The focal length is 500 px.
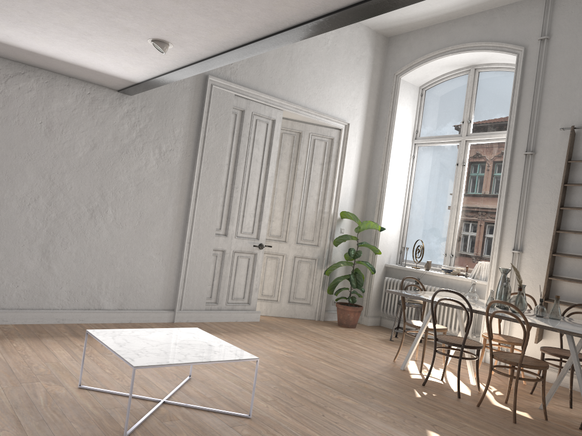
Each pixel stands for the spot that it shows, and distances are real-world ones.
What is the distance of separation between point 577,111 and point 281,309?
14.5 feet

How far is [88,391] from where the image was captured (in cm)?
337

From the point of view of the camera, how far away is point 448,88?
24.5 ft

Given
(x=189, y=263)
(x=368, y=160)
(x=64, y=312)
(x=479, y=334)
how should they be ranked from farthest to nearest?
1. (x=368, y=160)
2. (x=479, y=334)
3. (x=189, y=263)
4. (x=64, y=312)

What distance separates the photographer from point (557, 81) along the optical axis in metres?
5.74

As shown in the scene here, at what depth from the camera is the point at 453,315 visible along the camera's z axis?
6.51 metres

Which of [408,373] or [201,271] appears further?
[201,271]

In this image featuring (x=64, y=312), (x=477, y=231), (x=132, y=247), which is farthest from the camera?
(x=477, y=231)

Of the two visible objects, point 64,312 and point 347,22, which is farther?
point 64,312

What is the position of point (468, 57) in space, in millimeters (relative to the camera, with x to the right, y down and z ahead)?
(2417, -2252, 6859)

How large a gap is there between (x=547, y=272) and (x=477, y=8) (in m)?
3.52

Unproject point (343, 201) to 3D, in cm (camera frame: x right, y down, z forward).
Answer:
(78, -31, 750)

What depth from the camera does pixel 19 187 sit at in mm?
4796

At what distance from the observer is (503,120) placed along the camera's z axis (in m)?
6.74

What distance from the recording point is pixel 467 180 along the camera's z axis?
706 centimetres

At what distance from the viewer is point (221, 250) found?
6267 mm

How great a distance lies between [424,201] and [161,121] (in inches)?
159

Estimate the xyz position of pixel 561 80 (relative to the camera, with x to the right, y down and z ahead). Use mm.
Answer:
(3066, -1603, 5705)

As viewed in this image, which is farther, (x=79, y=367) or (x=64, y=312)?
(x=64, y=312)

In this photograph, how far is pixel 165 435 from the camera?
9.38 ft

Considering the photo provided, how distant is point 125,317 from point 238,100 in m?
2.90

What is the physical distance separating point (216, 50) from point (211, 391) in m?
2.48

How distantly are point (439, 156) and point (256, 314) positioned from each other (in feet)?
11.6
